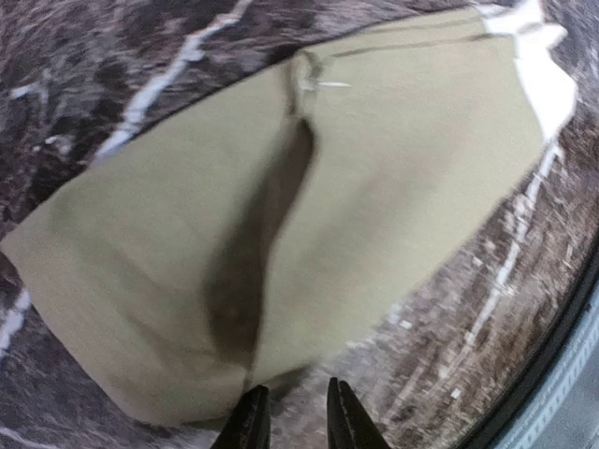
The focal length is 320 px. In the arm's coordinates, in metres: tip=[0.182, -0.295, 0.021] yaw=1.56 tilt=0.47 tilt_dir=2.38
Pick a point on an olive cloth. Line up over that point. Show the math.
Olive cloth: pixel (212, 261)
Where the gripper would land: (287, 377)
Error right in the image: about -0.022 m
Error up in the image: about 0.044 m
Image right, in the arm's axes = (cos(yaw), sin(yaw)) = (cos(1.56), sin(1.56)) = (0.011, 1.000)
Image up, in the arm's axes = (-sin(yaw), cos(yaw)) = (-1.000, 0.011)
Move = error right * image right + error up * image up = -0.022 * (0.011, 1.000) + 0.044 * (-1.000, 0.011) = (-0.044, -0.022) m
New position = tip + move = (0.182, -0.295) + (-0.044, -0.022) = (0.138, -0.317) m
Distance to move = sqrt((-0.044)^2 + (-0.022)^2) = 0.049 m
Lined up before the move (within 0.02 m)? 0.049 >= 0.02, so no
